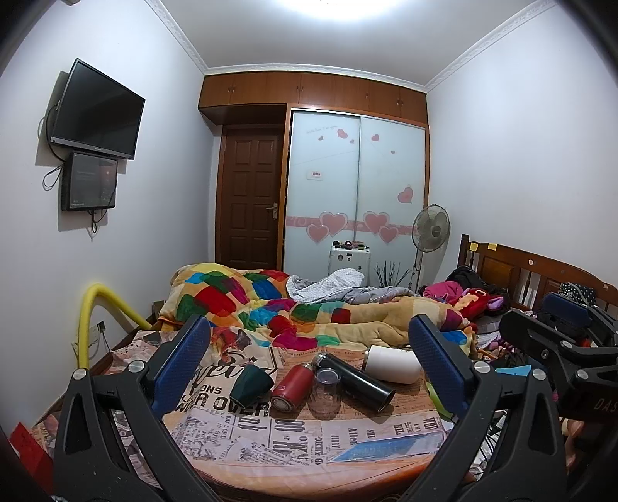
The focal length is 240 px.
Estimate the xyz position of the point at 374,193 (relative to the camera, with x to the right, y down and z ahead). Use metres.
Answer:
(0.668, -0.568, 2.335)

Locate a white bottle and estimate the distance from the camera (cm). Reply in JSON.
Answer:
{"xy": [394, 364], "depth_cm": 47.4}

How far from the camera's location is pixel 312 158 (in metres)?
2.273

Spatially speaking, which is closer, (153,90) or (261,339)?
(261,339)

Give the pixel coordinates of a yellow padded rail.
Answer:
(84, 322)

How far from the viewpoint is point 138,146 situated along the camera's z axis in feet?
4.145

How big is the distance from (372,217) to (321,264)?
2.348 feet

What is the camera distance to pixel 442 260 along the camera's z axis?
203.5 cm

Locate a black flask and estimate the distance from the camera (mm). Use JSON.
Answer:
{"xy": [354, 381], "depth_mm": 441}

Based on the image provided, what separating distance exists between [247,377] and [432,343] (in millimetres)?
444

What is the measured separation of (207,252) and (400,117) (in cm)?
288.6

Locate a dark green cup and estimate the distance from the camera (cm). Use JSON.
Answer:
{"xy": [251, 384], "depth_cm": 41.6}

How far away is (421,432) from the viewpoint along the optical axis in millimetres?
329

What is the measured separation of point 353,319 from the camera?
37.65 inches

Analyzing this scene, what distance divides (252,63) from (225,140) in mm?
1117

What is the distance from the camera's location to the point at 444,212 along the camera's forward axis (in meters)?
1.854

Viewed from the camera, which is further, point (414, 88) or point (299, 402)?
point (414, 88)

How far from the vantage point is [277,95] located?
6.881 ft

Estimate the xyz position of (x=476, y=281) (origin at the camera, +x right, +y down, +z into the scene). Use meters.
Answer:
(1.065, 0.206, 1.234)

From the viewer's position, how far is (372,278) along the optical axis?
95.66 inches

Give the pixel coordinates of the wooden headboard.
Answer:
(533, 274)

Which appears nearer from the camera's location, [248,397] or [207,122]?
[248,397]

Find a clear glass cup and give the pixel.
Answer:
[325, 393]
